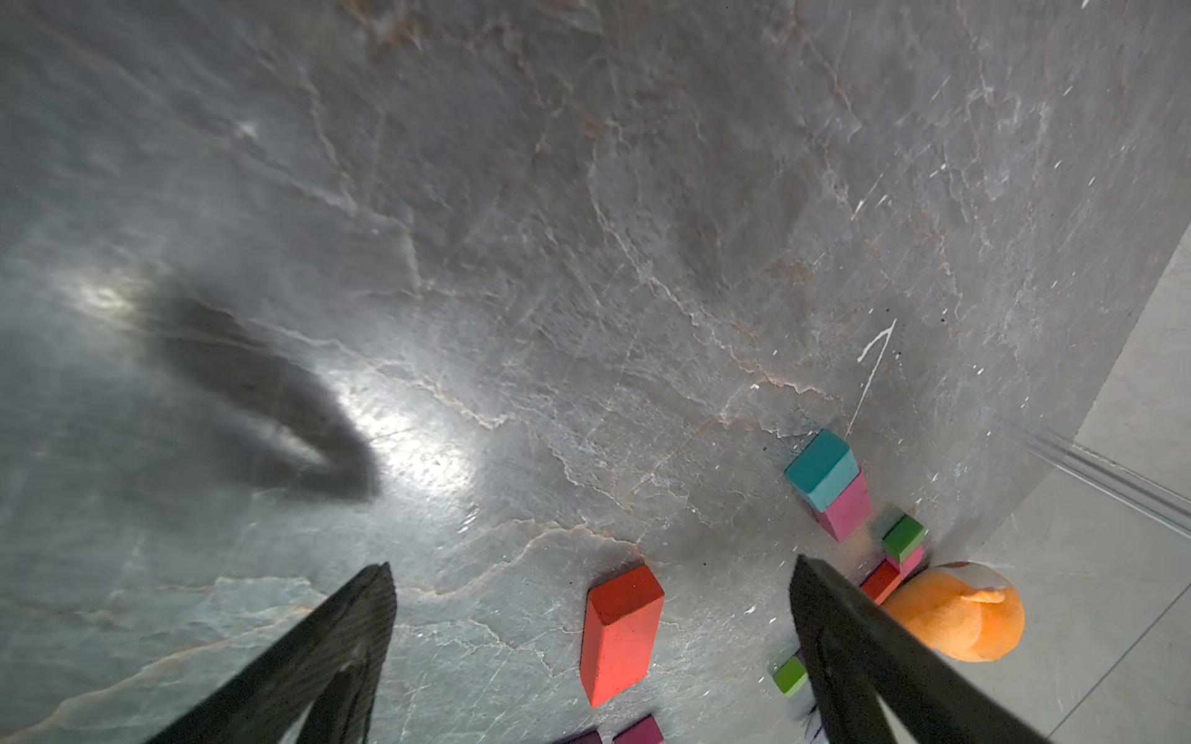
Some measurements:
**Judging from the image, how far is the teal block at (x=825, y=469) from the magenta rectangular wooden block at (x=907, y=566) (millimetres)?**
292 mm

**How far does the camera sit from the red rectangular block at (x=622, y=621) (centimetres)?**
16.2 cm

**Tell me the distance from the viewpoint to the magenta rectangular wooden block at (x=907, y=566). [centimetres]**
38.3 cm

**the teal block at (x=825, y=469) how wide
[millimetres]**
31 mm

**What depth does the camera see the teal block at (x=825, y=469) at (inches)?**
7.7 in

